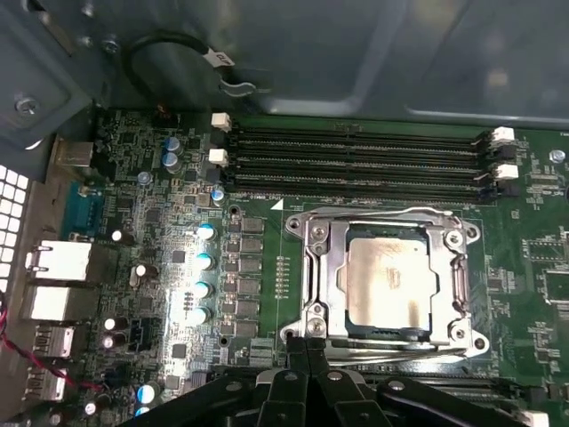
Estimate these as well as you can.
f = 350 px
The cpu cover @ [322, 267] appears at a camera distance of 6.9 in.
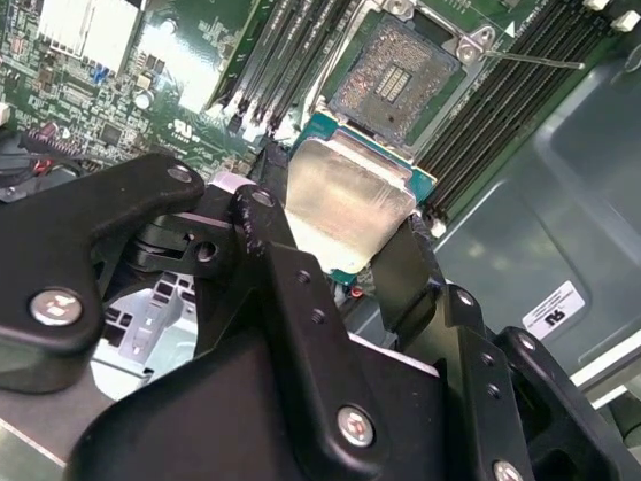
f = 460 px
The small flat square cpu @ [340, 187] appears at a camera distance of 5.6 in.
